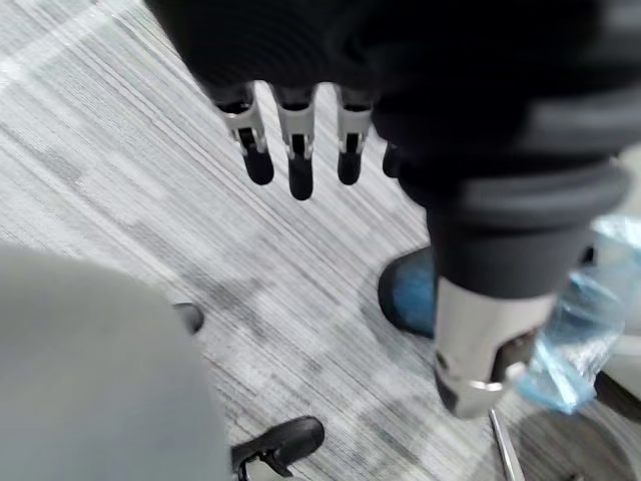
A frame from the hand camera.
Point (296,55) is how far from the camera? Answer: About 60 mm.
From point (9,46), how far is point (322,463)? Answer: About 892 mm.
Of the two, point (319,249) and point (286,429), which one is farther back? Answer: Point (319,249).
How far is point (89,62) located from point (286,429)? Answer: About 719 mm.
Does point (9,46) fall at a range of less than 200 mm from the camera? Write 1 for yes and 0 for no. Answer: 0
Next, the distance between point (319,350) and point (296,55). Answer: About 563 mm.
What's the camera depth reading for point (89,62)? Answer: About 527 mm.
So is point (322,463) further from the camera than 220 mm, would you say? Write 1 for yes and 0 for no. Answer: 1
